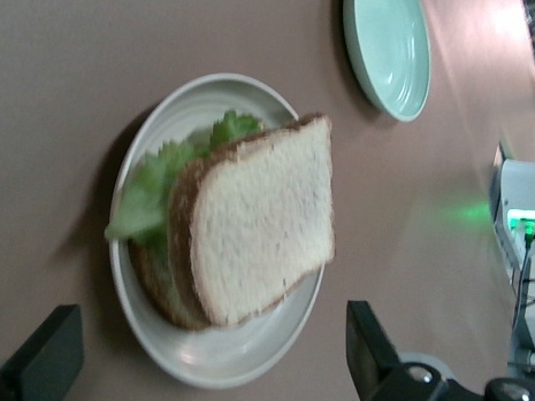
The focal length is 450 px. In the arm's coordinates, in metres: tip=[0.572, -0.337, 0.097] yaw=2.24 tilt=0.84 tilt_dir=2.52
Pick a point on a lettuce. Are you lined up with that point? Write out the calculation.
Lettuce: at (140, 218)
Going straight down, the gripper lands at: (76, 277)
Gap right in the image ~ 0.018 m
Gap up in the image ~ 0.032 m
Image right, in the arm's axes = (cos(yaw), sin(yaw)) = (cos(2.24), sin(2.24)) = (-0.620, 0.784)
Image up, in the arm's axes = (-sin(yaw), cos(yaw)) = (-0.784, -0.620)
Move = gap right * image right + gap up * image up = 0.018 * (-0.620, 0.784) + 0.032 * (-0.784, -0.620) = (-0.036, -0.006) m
Goal = tip + move = (0.572, -0.337) + (-0.036, -0.006) = (0.536, -0.343) m
Length of the move = sqrt((-0.036)**2 + (-0.006)**2) = 0.036 m
Lined up (within 0.02 m)? 0.036 >= 0.02, so no
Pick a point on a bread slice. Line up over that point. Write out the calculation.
Bread slice: at (250, 230)
Going straight down, the gripper lands at: (76, 277)
Gap right in the image ~ 0.076 m
Gap up in the image ~ 0.022 m
Image right, in the arm's axes = (cos(yaw), sin(yaw)) = (cos(2.24), sin(2.24)) = (-0.620, 0.784)
Image up, in the arm's axes = (-sin(yaw), cos(yaw)) = (-0.784, -0.620)
Move = gap right * image right + gap up * image up = 0.076 * (-0.620, 0.784) + 0.022 * (-0.784, -0.620) = (-0.064, 0.046) m
Goal = tip + move = (0.572, -0.337) + (-0.064, 0.046) = (0.508, -0.291) m
Length of the move = sqrt((-0.064)**2 + 0.046**2) = 0.079 m
Lined up to begin with (within 0.02 m)? 0.079 >= 0.02, so no
